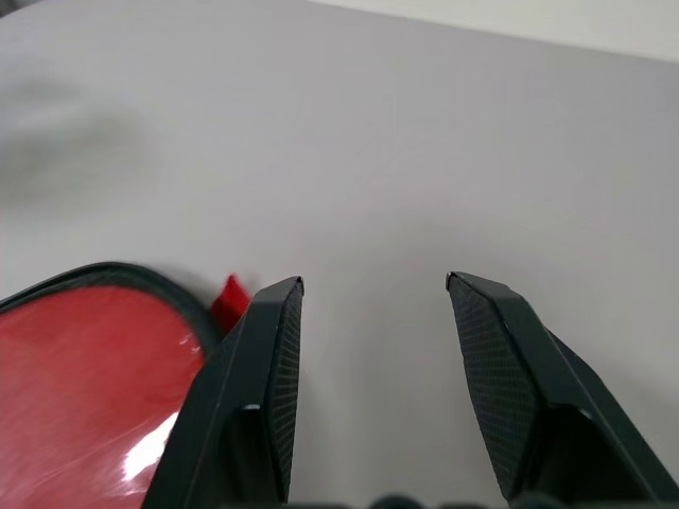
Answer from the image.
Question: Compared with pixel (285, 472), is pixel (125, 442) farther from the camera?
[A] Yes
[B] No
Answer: A

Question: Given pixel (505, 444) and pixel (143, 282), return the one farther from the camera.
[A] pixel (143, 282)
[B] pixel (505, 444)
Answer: A

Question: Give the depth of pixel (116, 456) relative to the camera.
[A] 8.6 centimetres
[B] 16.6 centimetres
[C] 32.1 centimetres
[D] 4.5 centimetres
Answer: B

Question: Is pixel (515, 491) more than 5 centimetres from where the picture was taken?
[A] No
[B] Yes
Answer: B

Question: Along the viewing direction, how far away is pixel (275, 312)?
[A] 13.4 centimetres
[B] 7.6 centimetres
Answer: B

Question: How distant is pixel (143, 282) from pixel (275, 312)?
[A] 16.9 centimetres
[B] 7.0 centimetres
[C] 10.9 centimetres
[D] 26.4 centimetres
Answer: A

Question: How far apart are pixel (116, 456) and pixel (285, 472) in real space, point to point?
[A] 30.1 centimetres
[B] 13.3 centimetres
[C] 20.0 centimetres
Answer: B

